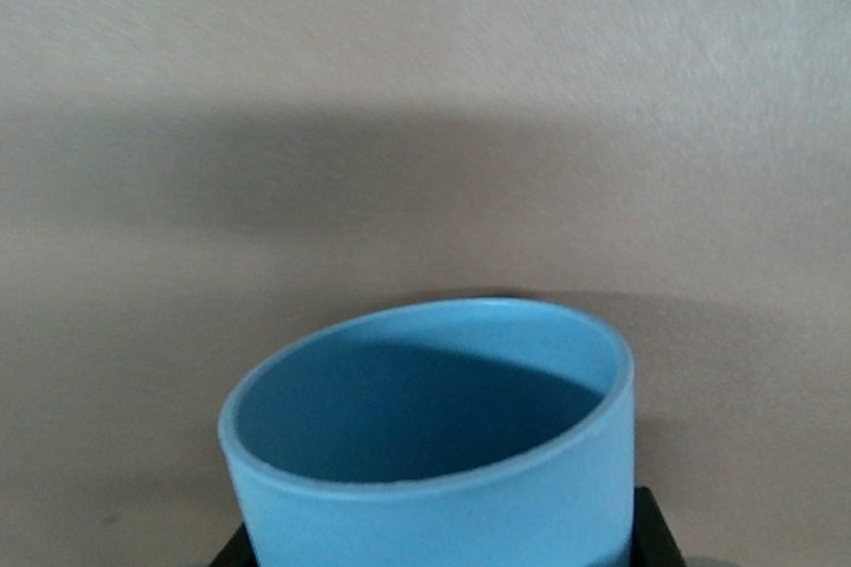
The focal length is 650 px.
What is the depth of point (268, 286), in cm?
16.8
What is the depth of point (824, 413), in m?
0.171
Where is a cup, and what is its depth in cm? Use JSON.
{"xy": [429, 456], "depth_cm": 16.7}
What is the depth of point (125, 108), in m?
0.157
